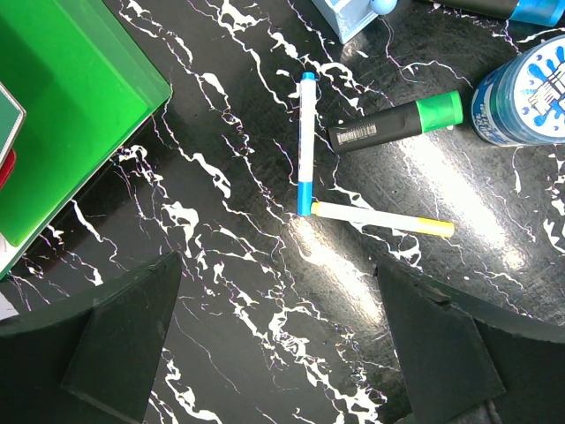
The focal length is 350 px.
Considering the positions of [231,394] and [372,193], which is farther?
[231,394]

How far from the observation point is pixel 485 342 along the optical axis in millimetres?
72

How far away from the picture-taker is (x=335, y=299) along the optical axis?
0.327 m

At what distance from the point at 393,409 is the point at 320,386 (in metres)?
0.073

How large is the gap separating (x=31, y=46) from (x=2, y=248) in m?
0.216

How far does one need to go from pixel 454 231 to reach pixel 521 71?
136 millimetres

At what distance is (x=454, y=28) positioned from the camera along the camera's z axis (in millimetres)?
274

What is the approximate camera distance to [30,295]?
0.388 m

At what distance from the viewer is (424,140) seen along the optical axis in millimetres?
291

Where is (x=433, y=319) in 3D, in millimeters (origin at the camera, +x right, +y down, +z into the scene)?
(42, 29, 96)

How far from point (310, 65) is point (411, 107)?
0.093 m

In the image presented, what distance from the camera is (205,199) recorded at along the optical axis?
0.333 meters

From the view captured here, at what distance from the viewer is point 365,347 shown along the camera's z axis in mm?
330

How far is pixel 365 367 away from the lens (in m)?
0.333

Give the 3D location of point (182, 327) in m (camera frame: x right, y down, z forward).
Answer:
(-0.107, 0.118, 0.360)

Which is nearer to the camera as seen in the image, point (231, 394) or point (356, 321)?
point (356, 321)

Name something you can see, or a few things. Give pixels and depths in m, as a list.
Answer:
- yellow-capped marker (380,216): 0.305 m
- blue-capped marker (306,146): 0.301 m

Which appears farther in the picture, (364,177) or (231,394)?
(231,394)
